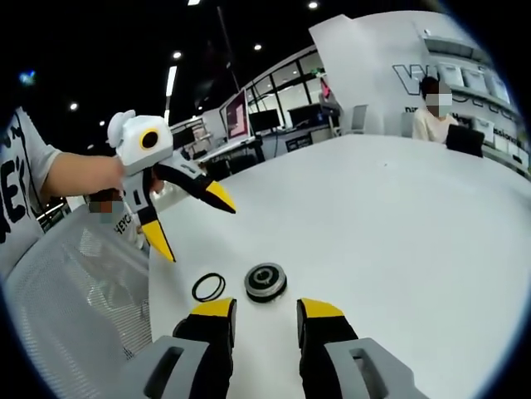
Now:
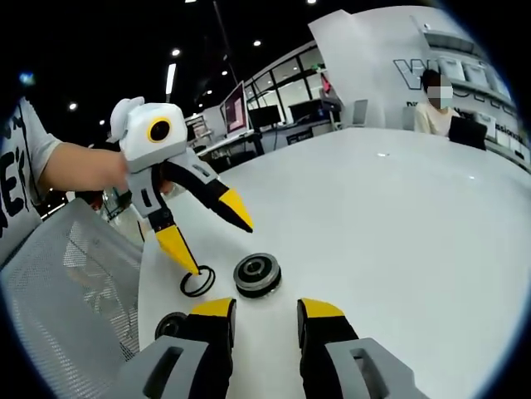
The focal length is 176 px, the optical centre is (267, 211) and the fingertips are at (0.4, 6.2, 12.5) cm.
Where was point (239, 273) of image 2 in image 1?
[249, 280]
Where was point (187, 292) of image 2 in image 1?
[199, 298]
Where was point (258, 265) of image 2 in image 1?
[267, 274]
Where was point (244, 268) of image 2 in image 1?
[254, 276]
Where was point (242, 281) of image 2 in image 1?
[252, 288]
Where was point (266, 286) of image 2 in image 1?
[273, 293]
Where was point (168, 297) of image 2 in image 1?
[181, 303]
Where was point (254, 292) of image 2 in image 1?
[262, 297]
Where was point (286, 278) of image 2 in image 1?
[290, 284]
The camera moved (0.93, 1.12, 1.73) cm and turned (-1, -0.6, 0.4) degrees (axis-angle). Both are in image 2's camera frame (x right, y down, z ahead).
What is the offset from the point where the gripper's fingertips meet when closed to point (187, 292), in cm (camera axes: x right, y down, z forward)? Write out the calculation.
In image 1: (199, 298)
Lens distortion: too large to triangulate
Depth by eye ≈ 16.2 cm
Right of the camera ≈ -8.6 cm
Down from the camera ≈ 8.7 cm
From the fingertips = (right, down, depth) − fingertips = (-8.6, 8.7, 16.2) − (0.4, 6.2, 12.5) = (-9.0, 2.5, 3.7) cm
Between the fingers? no
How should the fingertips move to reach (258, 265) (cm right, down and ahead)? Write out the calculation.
In image 1: (267, 274)
Lens distortion: too large to triangulate
Depth by eye ≈ 15.0 cm
Right of the camera ≈ -0.8 cm
Down from the camera ≈ 4.8 cm
From the fingertips = (right, down, depth) − fingertips = (-0.8, 4.8, 15.0) − (0.4, 6.2, 12.5) = (-1.2, -1.4, 2.5) cm
Between the fingers? no
